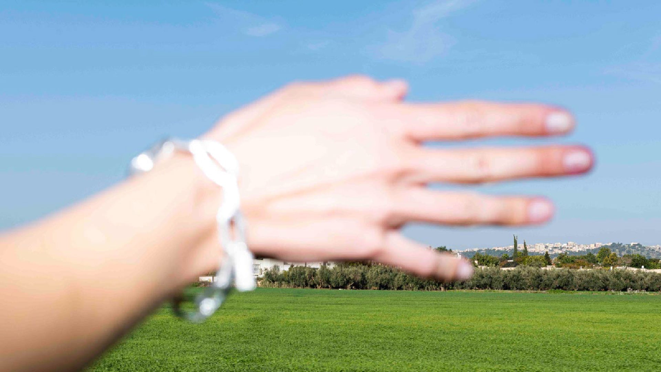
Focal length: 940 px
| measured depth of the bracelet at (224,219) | 424 millimetres |
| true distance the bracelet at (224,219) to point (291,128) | 53 millimetres |
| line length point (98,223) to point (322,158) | 105 millimetres |
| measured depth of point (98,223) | 410 millimetres |
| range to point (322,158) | 436 millimetres |
